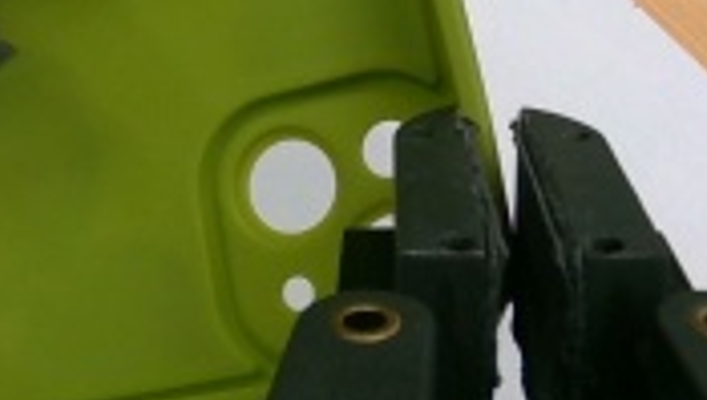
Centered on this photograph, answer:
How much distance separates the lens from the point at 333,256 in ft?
0.344

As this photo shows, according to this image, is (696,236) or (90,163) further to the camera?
(696,236)

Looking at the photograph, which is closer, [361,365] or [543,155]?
[361,365]

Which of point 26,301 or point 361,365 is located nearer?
point 361,365

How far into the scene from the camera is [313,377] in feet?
0.207

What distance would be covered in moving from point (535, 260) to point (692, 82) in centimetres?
35.6

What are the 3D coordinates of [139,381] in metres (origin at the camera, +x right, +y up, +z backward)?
(-0.026, -0.022, -0.113)

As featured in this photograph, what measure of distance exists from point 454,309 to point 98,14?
0.223ft

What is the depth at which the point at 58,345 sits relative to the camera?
0.384ft

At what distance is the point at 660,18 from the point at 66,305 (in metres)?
0.416

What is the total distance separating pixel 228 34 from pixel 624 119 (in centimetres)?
30.0

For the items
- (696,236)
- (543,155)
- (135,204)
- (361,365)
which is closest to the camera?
(361,365)

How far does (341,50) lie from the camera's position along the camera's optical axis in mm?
104

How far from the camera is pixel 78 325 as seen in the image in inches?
4.56

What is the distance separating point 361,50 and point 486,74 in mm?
271

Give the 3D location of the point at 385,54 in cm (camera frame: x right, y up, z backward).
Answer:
(0.4, 1.7, -10.2)

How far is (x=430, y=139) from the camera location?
3.62 inches

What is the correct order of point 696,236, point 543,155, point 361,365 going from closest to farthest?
point 361,365 < point 543,155 < point 696,236

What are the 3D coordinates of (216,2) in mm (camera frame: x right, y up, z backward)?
(-17, 25, -110)

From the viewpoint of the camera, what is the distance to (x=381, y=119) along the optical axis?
103mm

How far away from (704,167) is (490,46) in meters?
0.110

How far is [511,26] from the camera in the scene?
385 millimetres

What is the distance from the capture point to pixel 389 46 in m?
0.102
